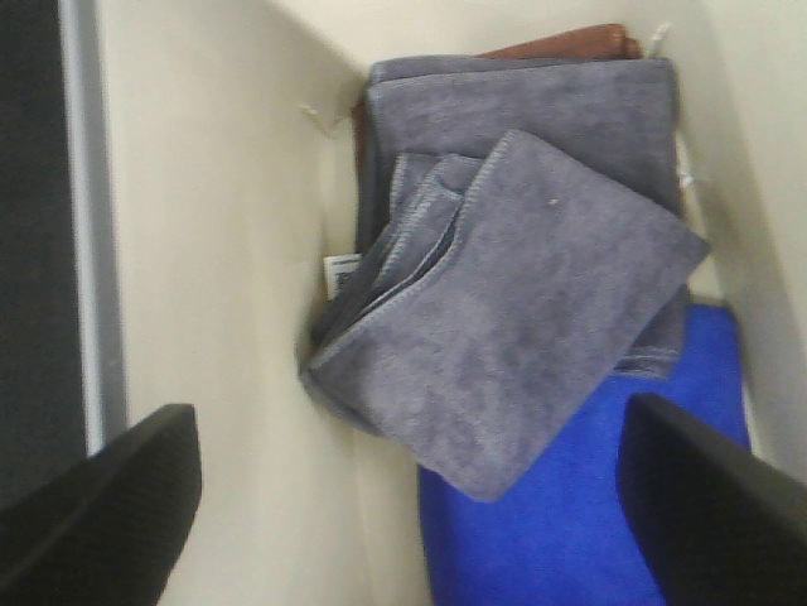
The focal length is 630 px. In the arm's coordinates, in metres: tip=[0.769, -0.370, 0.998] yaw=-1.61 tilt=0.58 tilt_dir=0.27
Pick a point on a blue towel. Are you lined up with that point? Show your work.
Blue towel: at (593, 518)
Where the gripper would land: (476, 415)
Error right in the picture ~ 0.058 m
Error up in the picture ~ -0.050 m
Picture right, in the arm's axes = (cos(yaw), sin(yaw)) = (cos(-1.61), sin(-1.61)) = (-0.039, -0.999)
Picture up, in the arm's axes = (-sin(yaw), cos(yaw)) = (0.999, -0.039)
Move = error right * picture right + error up * picture up = 0.058 * (-0.039, -0.999) + (-0.050) * (0.999, -0.039) = (-0.052, -0.056) m
Target = tip + move = (0.769, -0.370) + (-0.052, -0.056) = (0.717, -0.426) m
Distance to move = sqrt((-0.052)**2 + (-0.056)**2) = 0.076 m
Lined up (within 0.02 m)? 0.076 >= 0.02, so no
